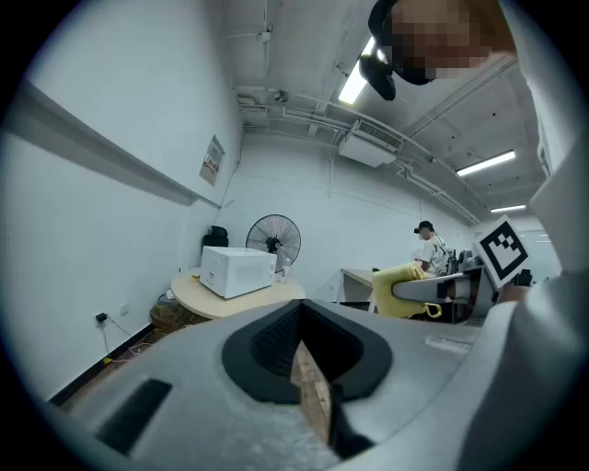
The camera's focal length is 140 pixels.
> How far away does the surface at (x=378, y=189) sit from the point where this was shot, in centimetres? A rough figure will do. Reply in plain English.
Looking through the camera, the surface at (x=378, y=189) is about 274 cm away.
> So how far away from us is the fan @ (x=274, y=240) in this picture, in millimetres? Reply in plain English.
The z-distance from the camera to the fan @ (x=274, y=240) is 1848 mm.
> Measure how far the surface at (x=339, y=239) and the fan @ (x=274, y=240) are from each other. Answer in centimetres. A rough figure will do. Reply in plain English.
Between the surface at (x=339, y=239) and the fan @ (x=274, y=240), the distance is 129 cm.
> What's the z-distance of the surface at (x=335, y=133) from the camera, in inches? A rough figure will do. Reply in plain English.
From where the picture was taken, the surface at (x=335, y=133) is about 88 in away.
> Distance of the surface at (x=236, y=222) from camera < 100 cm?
nope
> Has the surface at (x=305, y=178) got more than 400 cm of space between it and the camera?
nope
